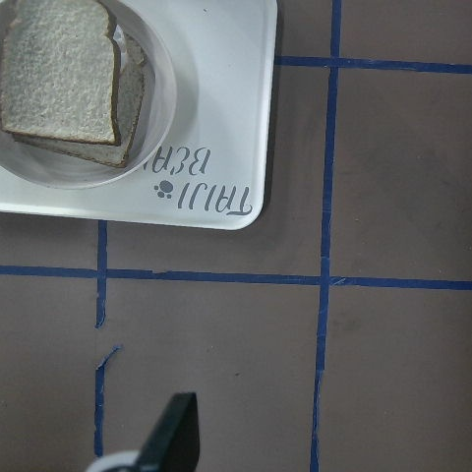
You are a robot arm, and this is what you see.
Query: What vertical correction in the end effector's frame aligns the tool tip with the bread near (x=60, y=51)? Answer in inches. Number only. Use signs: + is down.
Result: -8.1
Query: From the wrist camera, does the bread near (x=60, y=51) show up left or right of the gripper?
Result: left
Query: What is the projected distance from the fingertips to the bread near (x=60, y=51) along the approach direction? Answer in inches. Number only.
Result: 11.1
